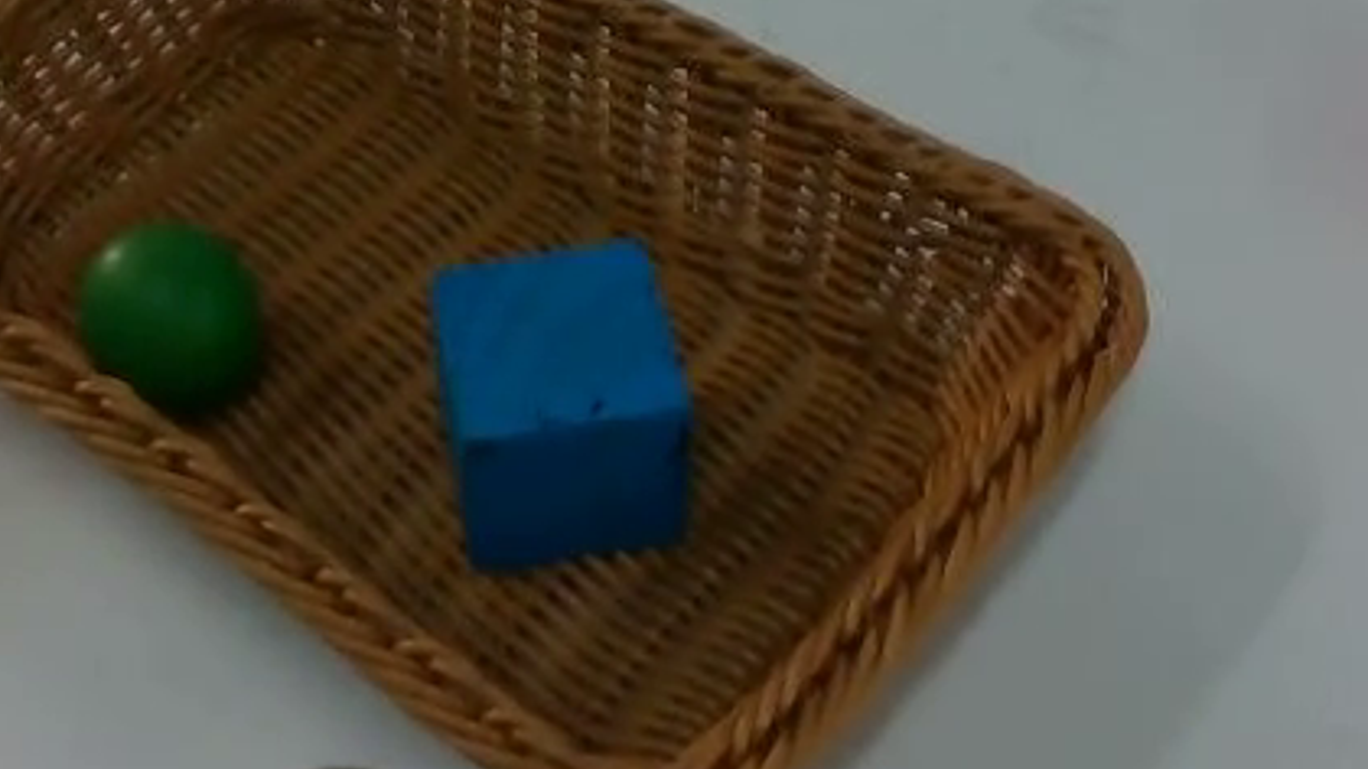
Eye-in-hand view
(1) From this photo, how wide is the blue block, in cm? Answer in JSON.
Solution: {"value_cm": 5.2}
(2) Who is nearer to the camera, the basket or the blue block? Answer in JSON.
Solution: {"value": "blue block"}
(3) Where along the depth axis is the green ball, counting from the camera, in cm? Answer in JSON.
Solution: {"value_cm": 46.5}
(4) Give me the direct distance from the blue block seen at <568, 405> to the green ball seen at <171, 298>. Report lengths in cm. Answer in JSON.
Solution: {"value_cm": 10.4}
